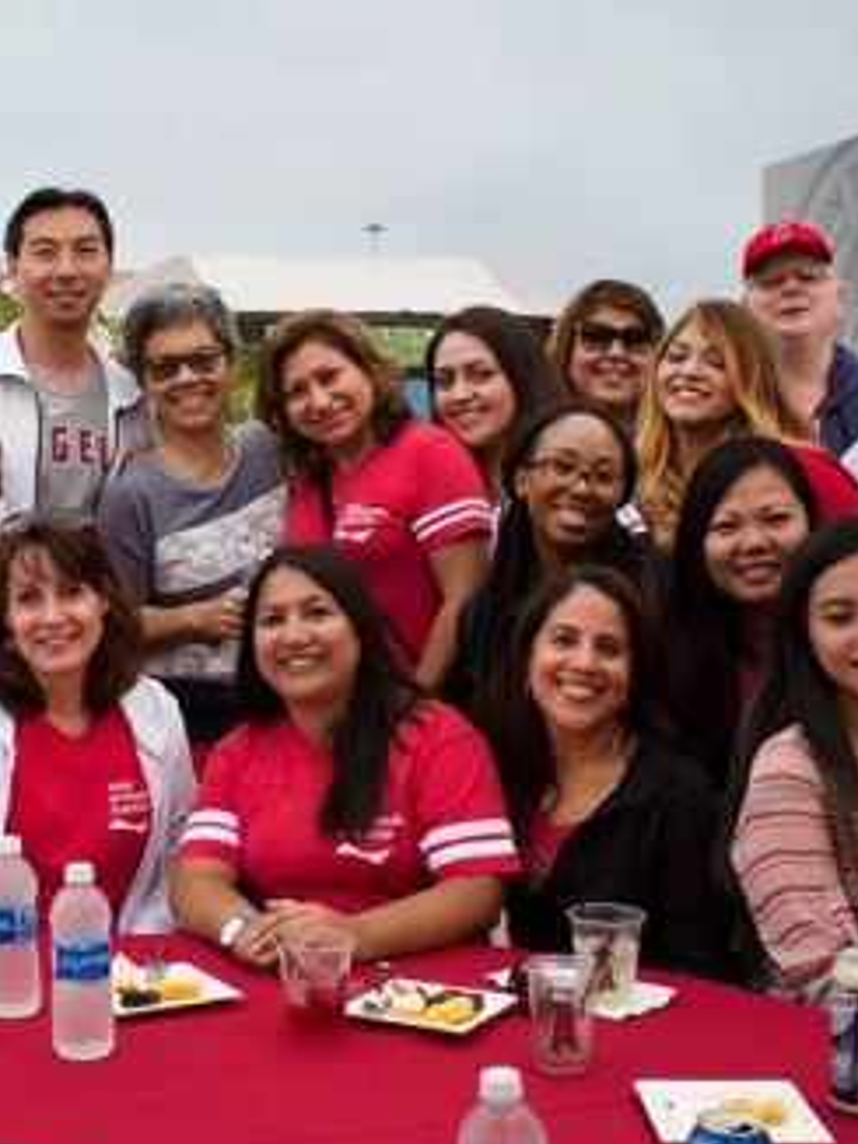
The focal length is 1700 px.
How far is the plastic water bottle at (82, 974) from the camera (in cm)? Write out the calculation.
Opposite edges: (76, 861), (84, 1062)
True size ≈ 30.0 cm
Size in pixels = sqrt((84 - 76)^2 + (1062 - 861)^2) = 201 px
Distance = focal length * true size / size in pixels = 1700 * 30.0 / 201 = 253.7 cm
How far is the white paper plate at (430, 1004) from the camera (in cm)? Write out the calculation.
Opposite edges: (354, 995), (500, 1017)
True size ≈ 23.2 cm
Size in pixels = sqrt((500 - 354)^2 + (1017 - 995)^2) = 148 px
Distance = focal length * true size / size in pixels = 1700 * 23.2 / 148 = 266.5 cm
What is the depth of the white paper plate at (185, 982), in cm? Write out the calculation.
Opposite edges: (114, 991), (241, 991)
True size ≈ 21.2 cm
Size in pixels = 241 - 114 = 127 px
Distance = focal length * true size / size in pixels = 1700 * 21.2 / 127 = 283.8 cm
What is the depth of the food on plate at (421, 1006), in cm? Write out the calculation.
Opposite edges: (360, 998), (482, 1012)
True size ≈ 19.5 cm
Size in pixels = sqrt((482 - 360)^2 + (1012 - 998)^2) = 123 px
Distance = focal length * true size / size in pixels = 1700 * 19.5 / 123 = 269.5 cm
